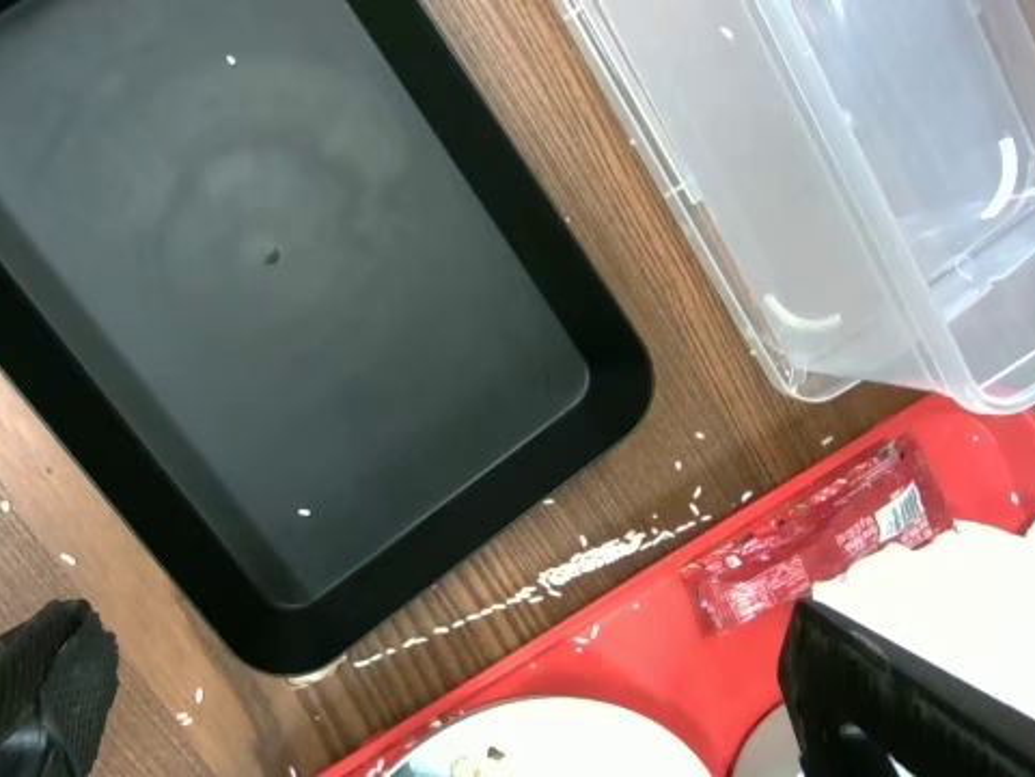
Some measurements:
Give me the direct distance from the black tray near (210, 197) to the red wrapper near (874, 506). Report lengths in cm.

around 32.0cm

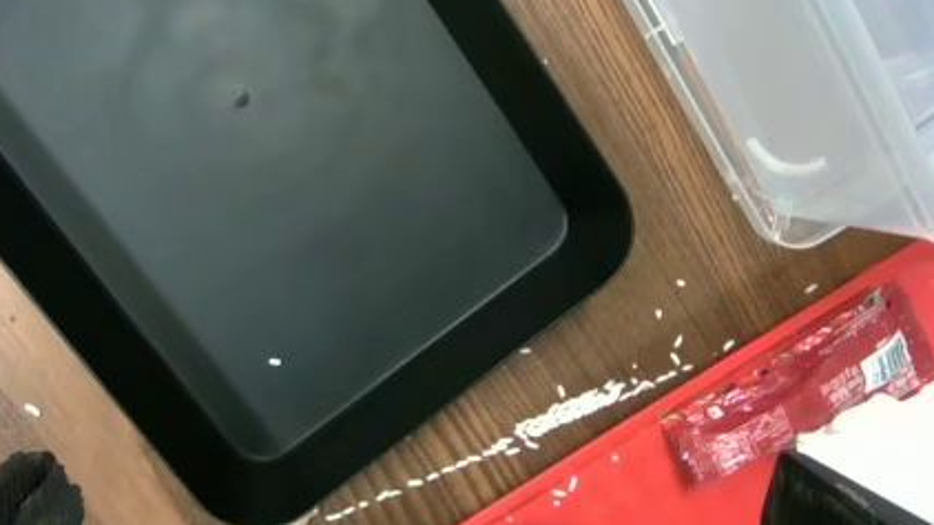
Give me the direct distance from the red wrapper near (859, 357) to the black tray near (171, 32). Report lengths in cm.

around 32.4cm

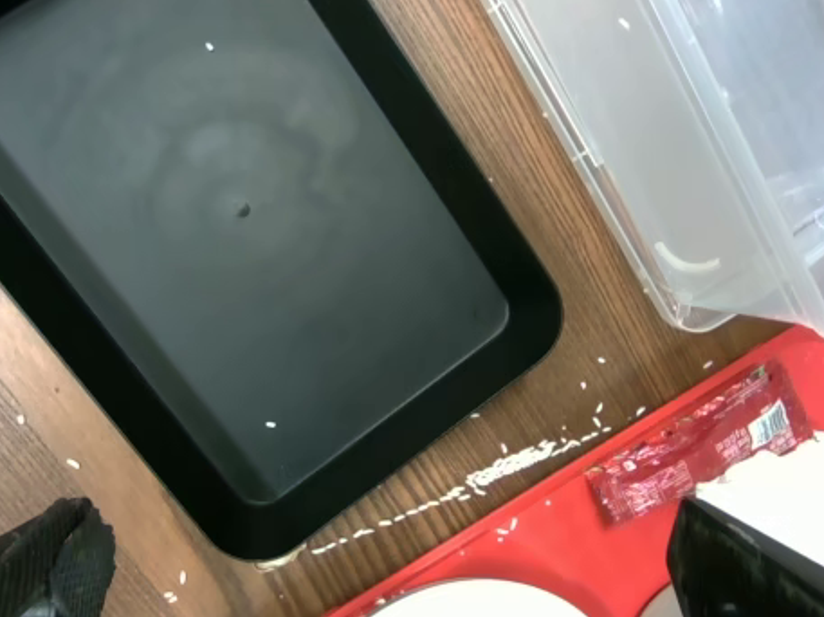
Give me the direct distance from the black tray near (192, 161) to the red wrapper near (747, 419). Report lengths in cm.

around 32.0cm

